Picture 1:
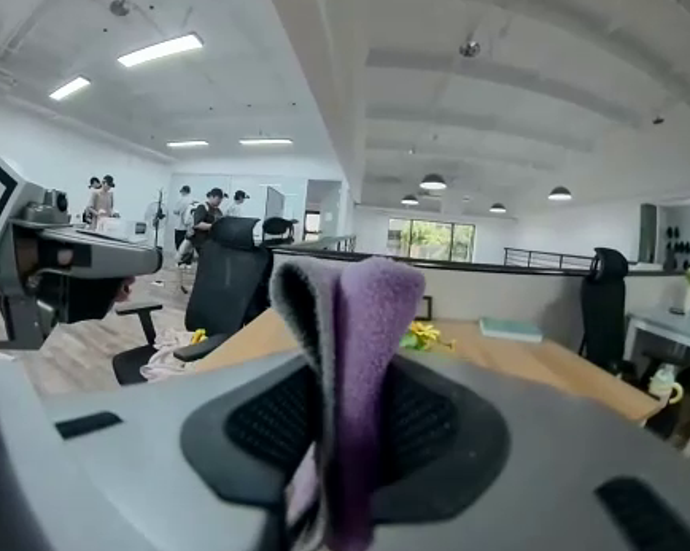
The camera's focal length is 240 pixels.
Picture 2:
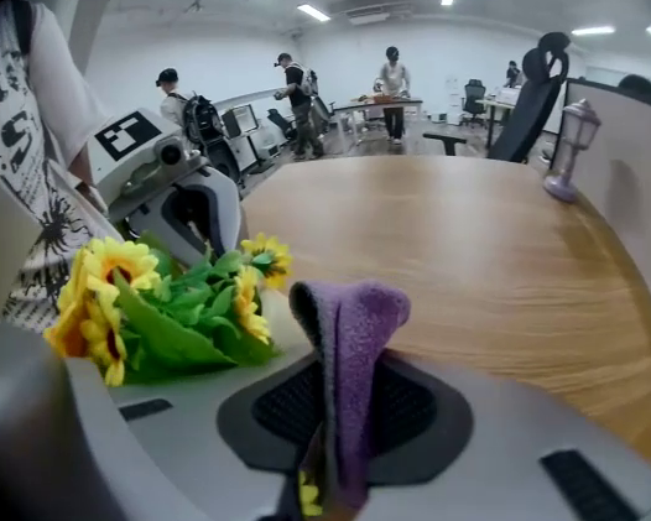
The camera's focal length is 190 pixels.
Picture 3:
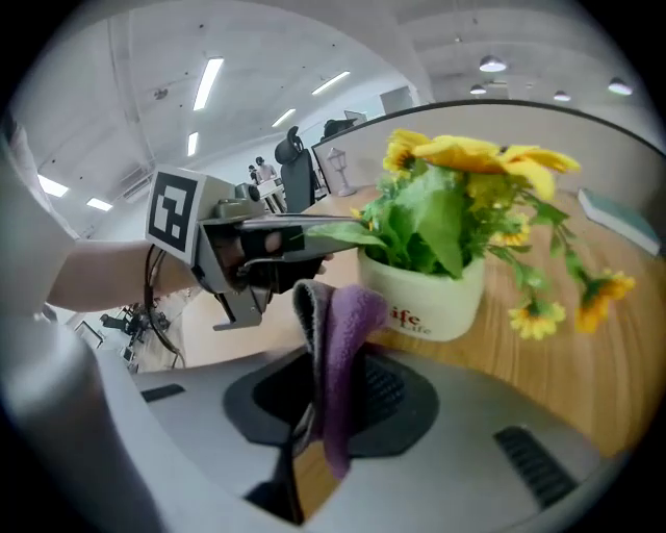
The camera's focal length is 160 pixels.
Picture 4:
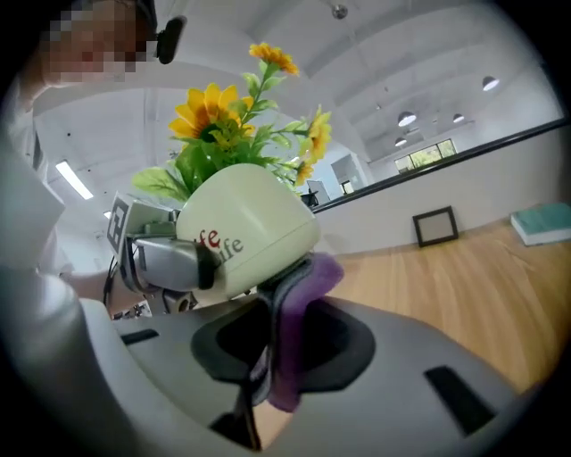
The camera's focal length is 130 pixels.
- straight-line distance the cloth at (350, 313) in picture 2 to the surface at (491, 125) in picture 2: 3717mm
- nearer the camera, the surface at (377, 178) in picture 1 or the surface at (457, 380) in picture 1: The surface at (457, 380) in picture 1
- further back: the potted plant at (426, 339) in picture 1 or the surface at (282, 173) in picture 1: The surface at (282, 173) in picture 1
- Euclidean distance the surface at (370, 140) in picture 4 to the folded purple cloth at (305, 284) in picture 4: 6619mm
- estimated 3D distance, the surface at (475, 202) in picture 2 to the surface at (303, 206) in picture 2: 296mm
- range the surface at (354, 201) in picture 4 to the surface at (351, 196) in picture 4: 24mm
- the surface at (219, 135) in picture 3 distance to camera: 3491mm
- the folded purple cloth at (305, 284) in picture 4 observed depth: 80mm
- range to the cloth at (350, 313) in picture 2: 82mm
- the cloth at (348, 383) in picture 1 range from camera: 93mm
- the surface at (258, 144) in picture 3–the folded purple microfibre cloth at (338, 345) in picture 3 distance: 6842mm
